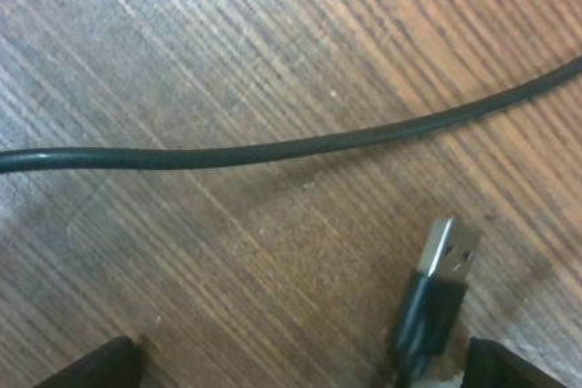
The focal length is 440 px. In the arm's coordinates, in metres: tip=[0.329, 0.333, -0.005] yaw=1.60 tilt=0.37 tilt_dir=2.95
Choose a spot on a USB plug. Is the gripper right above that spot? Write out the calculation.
USB plug: at (446, 258)
Going straight down, the gripper lands at: (305, 349)
Gap right in the image: about 0.032 m
Gap up in the image: about 0.021 m
Image right, in the arm's axes = (cos(yaw), sin(yaw)) = (cos(1.60), sin(1.60)) = (-0.029, 1.000)
Image up, in the arm's axes = (-sin(yaw), cos(yaw)) = (-1.000, -0.029)
Move = gap right * image right + gap up * image up = 0.032 * (-0.029, 1.000) + 0.021 * (-1.000, -0.029) = (-0.022, 0.031) m
New position = tip + move = (0.329, 0.333) + (-0.022, 0.031) = (0.307, 0.364) m
Length of the move = sqrt((-0.022)^2 + 0.031^2) = 0.038 m
Lined up (within 0.02 m)? 0.038 >= 0.02, so no
